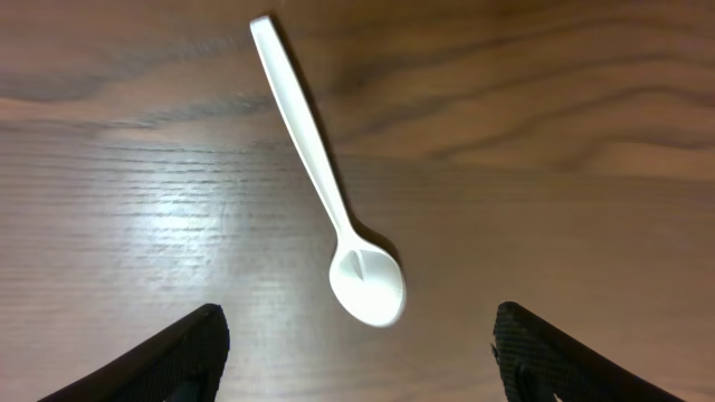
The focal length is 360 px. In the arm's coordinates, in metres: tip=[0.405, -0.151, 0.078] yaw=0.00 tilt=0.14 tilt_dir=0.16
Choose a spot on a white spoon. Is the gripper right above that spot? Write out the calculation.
White spoon: at (365, 275)
Where the gripper would land: (331, 202)
Offset right in the image ≈ 0.018 m
Offset up in the image ≈ -0.043 m
Image right, in the arm's axes = (cos(yaw), sin(yaw)) = (cos(0.00), sin(0.00)) = (1.000, 0.000)
Image up, in the arm's axes = (-sin(yaw), cos(yaw)) = (0.000, 1.000)
Move = offset right × image right + offset up × image up = 0.018 × (1.000, 0.000) + (-0.043) × (0.000, 1.000) = (0.018, -0.043) m
Target = tip + move = (0.405, -0.151) + (0.018, -0.043) = (0.423, -0.194) m
Length of the move = √(0.018² + (-0.043)²) = 0.047 m
Lined up (within 0.02 m)? 0.047 ≥ 0.02, so no
